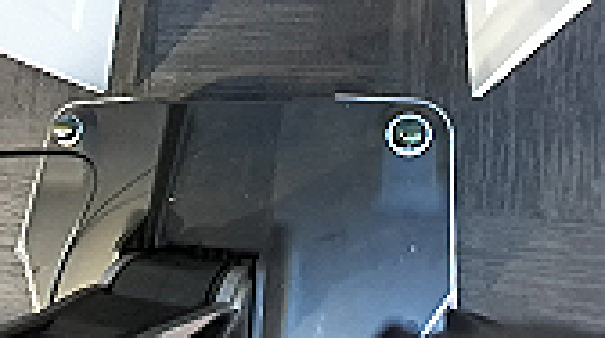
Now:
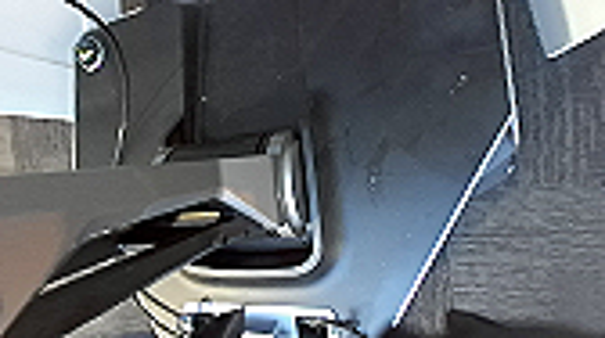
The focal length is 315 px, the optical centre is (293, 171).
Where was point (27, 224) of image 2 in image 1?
out of view
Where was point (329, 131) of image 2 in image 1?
[284, 268]
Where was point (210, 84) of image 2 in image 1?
[181, 185]
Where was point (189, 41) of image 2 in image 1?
[168, 141]
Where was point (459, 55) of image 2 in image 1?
[412, 225]
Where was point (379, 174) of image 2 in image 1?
[324, 323]
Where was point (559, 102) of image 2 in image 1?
[504, 246]
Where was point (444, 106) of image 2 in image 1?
[393, 270]
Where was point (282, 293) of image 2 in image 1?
out of view
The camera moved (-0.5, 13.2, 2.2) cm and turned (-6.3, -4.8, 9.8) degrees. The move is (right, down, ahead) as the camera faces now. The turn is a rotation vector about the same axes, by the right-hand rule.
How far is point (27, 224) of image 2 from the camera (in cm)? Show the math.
In image 1: out of view, so can't triangulate
Depth by eye ≈ 12.1 cm
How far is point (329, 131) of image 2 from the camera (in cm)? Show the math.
In image 1: (284, 268)
Lens distortion: small
With the camera's turn undone = (284, 268) rotated by (6.3, 4.8, -9.8) degrees = (324, 229)
Disparity in y = 229 - 131 = 98 px
Pixels from centre = 229 - 171 = 58 px
Depth = (focal length * move down - pixels from centre * move ahead) / disparity = (315 * 13.2 - 58 * 2.2) / 98 = (4158 - 127.6) / 98 = 4030.4 / 98 = 41.1 cm
